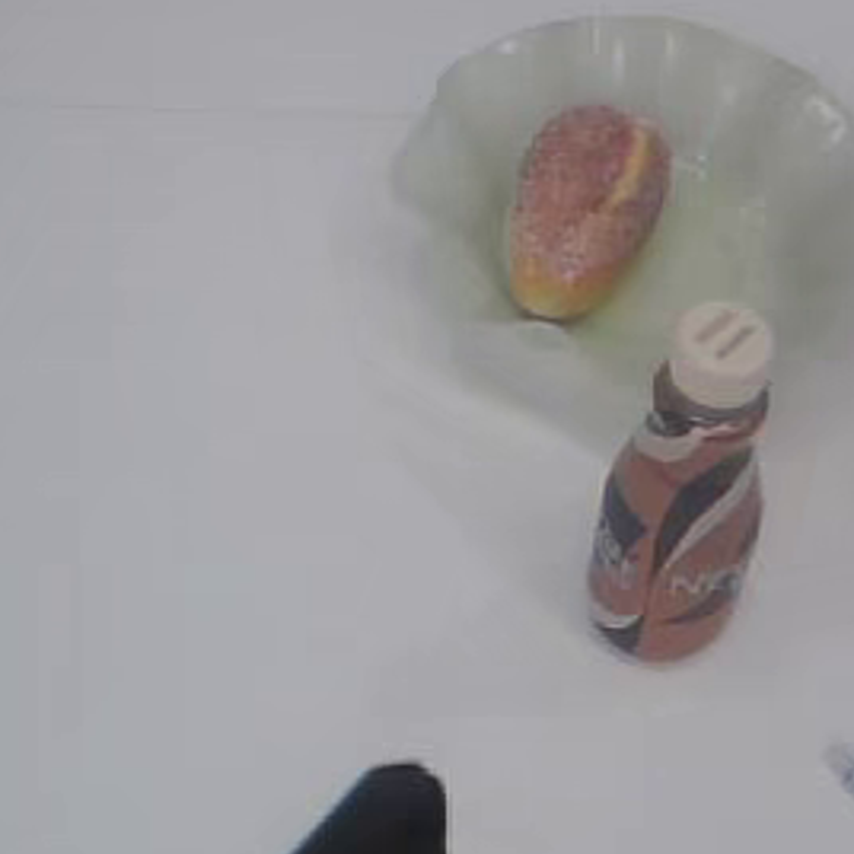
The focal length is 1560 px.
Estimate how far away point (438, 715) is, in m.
0.574
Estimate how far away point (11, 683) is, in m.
0.560
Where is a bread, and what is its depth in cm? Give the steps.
Position in the image: (594, 170)
Endpoints: (529, 313), (627, 116)
Apparent size = √((627 − 529)² + (313 − 116)²) = 220 px
True size ≈ 9.6 cm
Distance = focal length × true size ÷ apparent size = 1560 × 9.6 ÷ 220 = 68.1 cm
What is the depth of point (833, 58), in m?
0.813
